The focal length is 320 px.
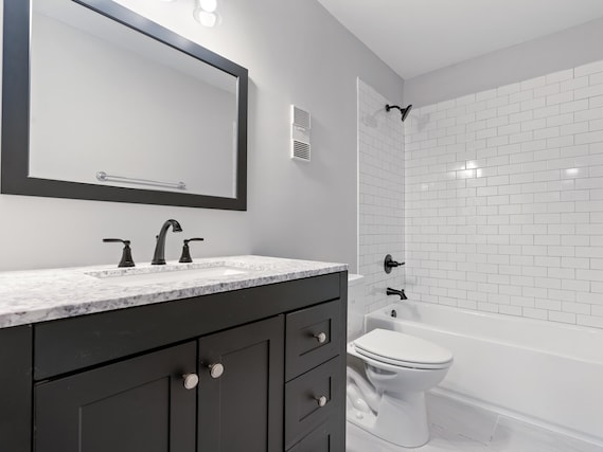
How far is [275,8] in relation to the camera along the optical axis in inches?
69.9

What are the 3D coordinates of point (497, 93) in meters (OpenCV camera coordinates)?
(1.64, -1.11, 2.59)

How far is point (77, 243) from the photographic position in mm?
1097

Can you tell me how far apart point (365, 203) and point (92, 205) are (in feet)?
6.05

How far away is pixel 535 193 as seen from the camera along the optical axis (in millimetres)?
2396

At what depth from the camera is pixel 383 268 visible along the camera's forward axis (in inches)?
107

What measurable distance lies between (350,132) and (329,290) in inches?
60.3

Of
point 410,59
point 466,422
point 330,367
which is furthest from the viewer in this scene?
point 410,59

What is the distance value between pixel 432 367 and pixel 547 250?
5.09 ft

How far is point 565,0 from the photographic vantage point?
6.53 feet

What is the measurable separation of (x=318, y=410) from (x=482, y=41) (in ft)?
9.40

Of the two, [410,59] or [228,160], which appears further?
[410,59]

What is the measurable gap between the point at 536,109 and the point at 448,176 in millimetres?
796

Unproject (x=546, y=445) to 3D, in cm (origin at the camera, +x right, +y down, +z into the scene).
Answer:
(129, 116, 163)

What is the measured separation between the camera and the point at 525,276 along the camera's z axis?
2.44 metres

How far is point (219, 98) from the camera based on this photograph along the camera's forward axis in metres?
1.51

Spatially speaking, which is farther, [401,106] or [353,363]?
[401,106]

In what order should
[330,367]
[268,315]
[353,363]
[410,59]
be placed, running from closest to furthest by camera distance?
[268,315] < [330,367] < [353,363] < [410,59]

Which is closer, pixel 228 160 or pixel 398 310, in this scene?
pixel 228 160

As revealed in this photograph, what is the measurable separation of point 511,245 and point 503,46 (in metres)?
1.63

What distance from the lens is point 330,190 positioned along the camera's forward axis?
2150 mm

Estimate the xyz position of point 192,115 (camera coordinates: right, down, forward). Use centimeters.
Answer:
(-48, -49, 143)

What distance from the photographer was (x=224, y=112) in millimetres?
1524
